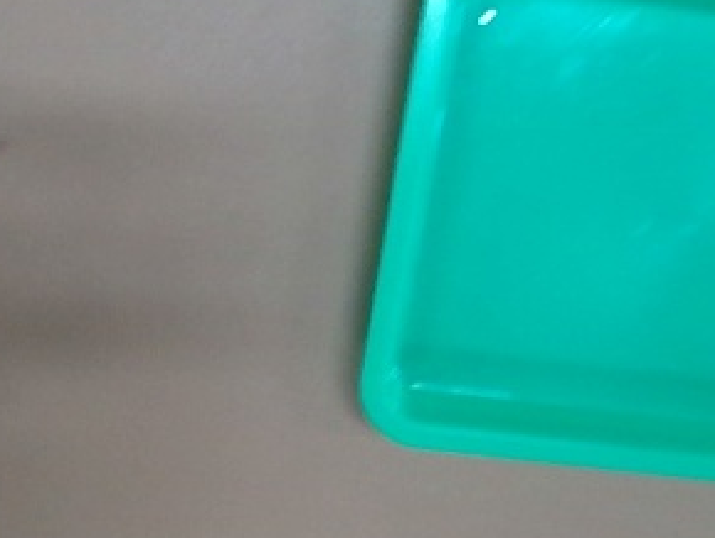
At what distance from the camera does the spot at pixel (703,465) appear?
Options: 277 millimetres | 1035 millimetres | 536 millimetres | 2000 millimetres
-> 536 millimetres
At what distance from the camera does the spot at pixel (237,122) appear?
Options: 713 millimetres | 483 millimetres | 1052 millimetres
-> 483 millimetres
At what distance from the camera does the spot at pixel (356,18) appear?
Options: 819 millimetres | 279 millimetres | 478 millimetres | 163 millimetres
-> 478 millimetres
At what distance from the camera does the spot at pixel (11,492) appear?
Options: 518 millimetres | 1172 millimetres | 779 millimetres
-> 518 millimetres
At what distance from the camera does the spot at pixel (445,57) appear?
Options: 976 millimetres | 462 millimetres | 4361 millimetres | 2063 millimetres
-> 462 millimetres
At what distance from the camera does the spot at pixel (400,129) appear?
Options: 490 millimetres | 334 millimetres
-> 490 millimetres
